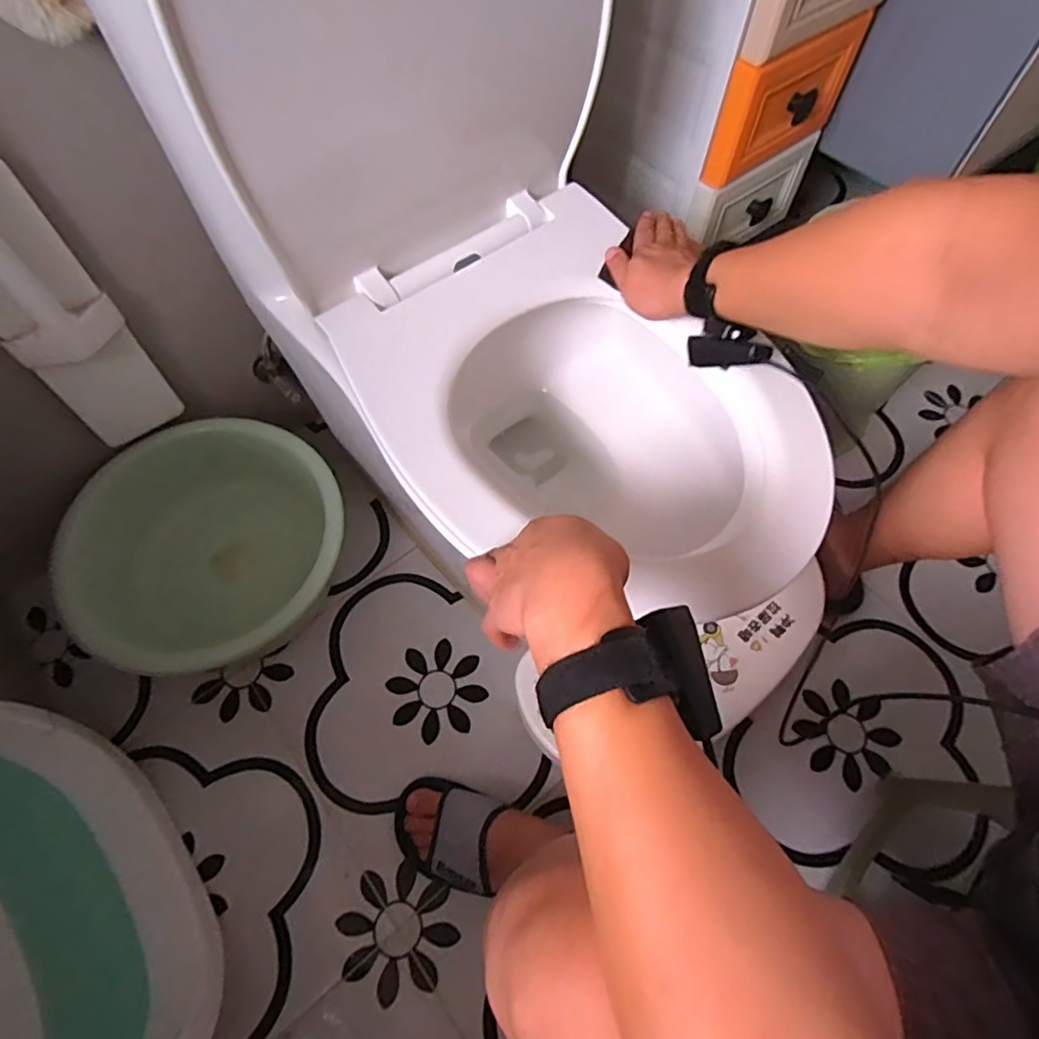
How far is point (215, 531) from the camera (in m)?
0.771
